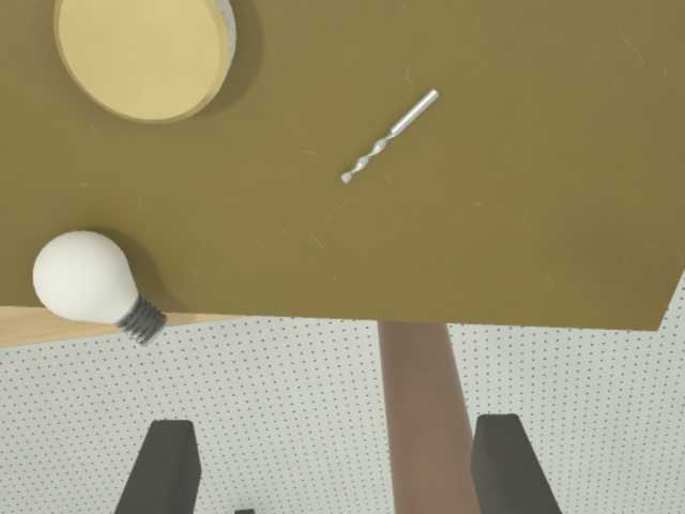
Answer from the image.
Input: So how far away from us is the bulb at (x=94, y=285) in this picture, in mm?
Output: 373 millimetres
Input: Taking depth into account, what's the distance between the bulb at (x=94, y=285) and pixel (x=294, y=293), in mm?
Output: 131 millimetres
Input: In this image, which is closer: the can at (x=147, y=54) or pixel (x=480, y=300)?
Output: the can at (x=147, y=54)
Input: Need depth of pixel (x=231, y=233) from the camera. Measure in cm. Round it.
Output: 41 centimetres
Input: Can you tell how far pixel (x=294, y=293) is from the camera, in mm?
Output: 440 millimetres
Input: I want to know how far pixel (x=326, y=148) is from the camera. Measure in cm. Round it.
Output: 38 centimetres
